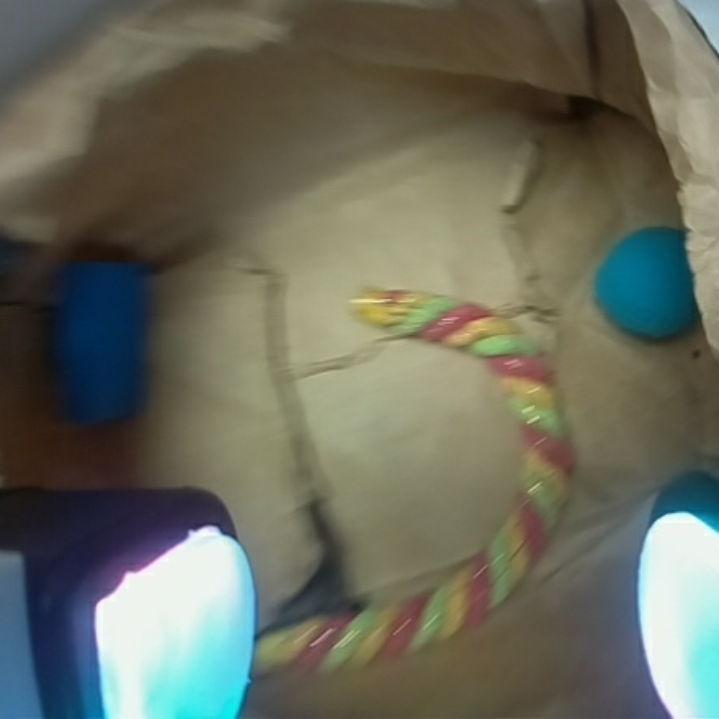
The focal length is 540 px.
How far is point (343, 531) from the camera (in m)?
0.212
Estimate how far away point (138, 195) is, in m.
0.198
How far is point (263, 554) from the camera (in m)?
0.212
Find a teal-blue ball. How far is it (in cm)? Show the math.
Position in the image: (647, 281)
Edge pixels: (632, 232), (654, 341)
Size in pixels = sqrt((654 - 632)^2 + (341 - 232)^2) = 111 px
Actual size: about 4.0 cm
Distance from the camera = focal length * actual size / size in pixels = 540 * 4.0 / 111 = 19.5 cm
